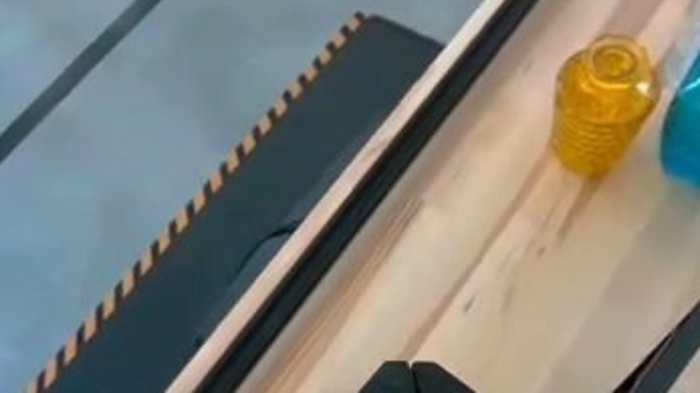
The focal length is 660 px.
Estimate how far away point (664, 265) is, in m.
0.488
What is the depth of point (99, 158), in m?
1.705
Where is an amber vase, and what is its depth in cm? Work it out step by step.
Pixel: (606, 87)
Edges: (563, 162), (634, 43)
Size in pixels = sqrt((634 - 563)^2 + (162 - 43)^2) = 139 px
True size ≈ 10.2 cm
Distance from the camera = focal length * true size / size in pixels = 660 * 10.2 / 139 = 48.4 cm
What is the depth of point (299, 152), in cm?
160.7
